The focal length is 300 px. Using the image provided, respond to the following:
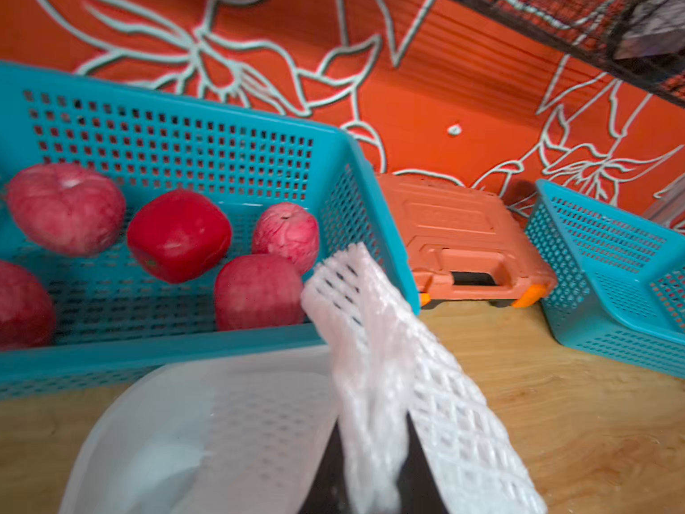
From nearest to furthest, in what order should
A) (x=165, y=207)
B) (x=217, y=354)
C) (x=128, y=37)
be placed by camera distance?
(x=217, y=354)
(x=165, y=207)
(x=128, y=37)

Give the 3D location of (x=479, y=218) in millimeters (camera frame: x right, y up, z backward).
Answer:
(201, 53, -417)

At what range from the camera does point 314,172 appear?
381 millimetres

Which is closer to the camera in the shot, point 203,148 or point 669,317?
point 203,148

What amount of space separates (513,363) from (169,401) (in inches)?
13.52

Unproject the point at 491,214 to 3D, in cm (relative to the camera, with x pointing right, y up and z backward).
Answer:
(23.0, 6.0, -43.5)

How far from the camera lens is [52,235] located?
0.255 metres

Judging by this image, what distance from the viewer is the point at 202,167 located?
351 millimetres

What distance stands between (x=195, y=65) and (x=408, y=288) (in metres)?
0.303

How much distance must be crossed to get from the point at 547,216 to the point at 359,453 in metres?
0.456

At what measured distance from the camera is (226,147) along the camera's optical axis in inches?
13.43

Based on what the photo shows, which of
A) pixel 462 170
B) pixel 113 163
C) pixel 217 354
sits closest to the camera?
pixel 217 354

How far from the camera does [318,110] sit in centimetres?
37.0

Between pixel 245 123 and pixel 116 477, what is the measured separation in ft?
0.945

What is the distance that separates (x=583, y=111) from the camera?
16.18 inches

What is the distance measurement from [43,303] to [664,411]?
2.127ft

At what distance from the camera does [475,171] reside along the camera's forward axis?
1.531ft

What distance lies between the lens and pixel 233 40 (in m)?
0.309

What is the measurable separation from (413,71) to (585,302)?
1.083 feet

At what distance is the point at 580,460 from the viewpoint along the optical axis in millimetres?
287

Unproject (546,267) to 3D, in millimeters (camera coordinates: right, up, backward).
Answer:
(280, -14, -382)

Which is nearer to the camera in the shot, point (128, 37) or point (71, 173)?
point (71, 173)

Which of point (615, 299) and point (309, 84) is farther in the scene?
point (615, 299)
